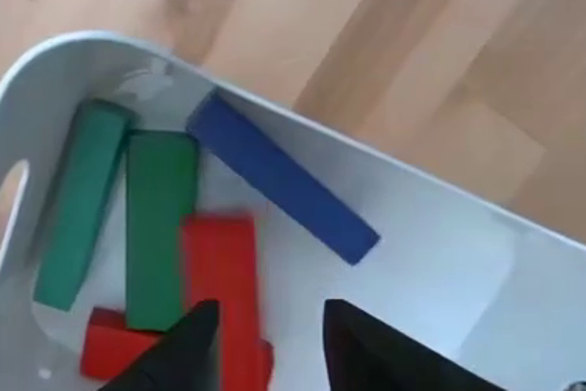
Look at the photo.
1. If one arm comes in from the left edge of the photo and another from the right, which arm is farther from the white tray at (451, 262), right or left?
left
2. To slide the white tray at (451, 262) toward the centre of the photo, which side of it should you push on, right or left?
right
